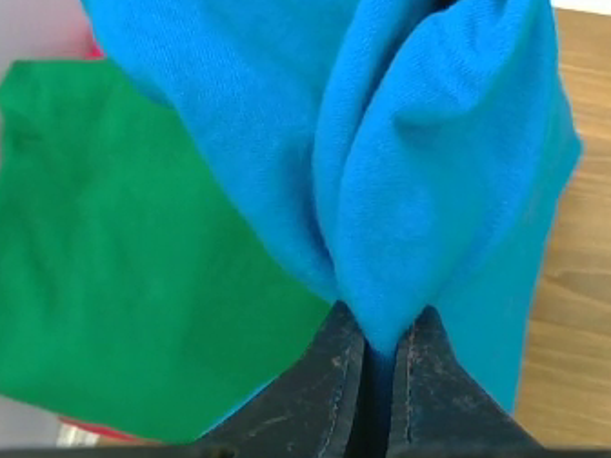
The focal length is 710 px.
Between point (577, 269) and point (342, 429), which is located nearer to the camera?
point (342, 429)

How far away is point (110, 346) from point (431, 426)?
277 mm

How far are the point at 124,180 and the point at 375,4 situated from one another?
240mm

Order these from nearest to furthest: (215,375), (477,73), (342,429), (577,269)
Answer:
(342,429) → (477,73) → (215,375) → (577,269)

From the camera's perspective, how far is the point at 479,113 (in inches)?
5.14

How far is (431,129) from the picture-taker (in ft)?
0.407

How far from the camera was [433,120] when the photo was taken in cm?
12.1

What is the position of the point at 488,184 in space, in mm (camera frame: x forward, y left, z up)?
(135, -36, 9)

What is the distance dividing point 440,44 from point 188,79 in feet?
0.146

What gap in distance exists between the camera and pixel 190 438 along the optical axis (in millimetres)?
322

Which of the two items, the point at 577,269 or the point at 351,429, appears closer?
the point at 351,429

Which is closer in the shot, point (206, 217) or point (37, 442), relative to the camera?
point (206, 217)

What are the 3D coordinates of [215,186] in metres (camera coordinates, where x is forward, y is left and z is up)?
(0.325, 0.039, 0.019)

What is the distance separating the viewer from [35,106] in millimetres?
360

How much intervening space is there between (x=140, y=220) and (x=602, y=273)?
22.6 cm

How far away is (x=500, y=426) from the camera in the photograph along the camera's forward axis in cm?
8.0

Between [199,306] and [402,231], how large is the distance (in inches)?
8.49

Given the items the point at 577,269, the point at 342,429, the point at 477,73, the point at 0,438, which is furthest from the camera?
the point at 0,438

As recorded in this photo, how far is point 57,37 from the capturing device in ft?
1.363

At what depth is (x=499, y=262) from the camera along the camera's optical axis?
144 mm

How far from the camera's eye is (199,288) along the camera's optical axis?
32.4cm

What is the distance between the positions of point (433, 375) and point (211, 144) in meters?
0.060

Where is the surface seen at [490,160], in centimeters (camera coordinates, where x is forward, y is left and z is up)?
(13.4, -3.6, 1.3)
